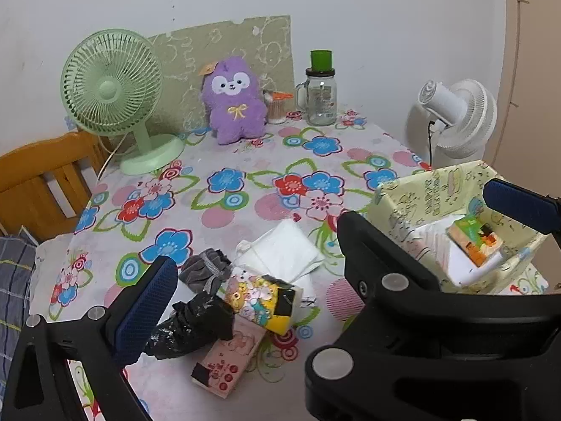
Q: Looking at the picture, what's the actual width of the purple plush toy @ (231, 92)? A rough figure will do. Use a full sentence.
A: The estimated width of the purple plush toy @ (231, 92) is 13 cm.
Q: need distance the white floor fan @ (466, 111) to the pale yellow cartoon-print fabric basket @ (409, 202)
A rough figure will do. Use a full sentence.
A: The vector from the white floor fan @ (466, 111) to the pale yellow cartoon-print fabric basket @ (409, 202) has a length of 63 cm.
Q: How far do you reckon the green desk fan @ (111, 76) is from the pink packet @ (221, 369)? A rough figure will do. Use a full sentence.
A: The actual distance between the green desk fan @ (111, 76) and the pink packet @ (221, 369) is close to 47 cm.
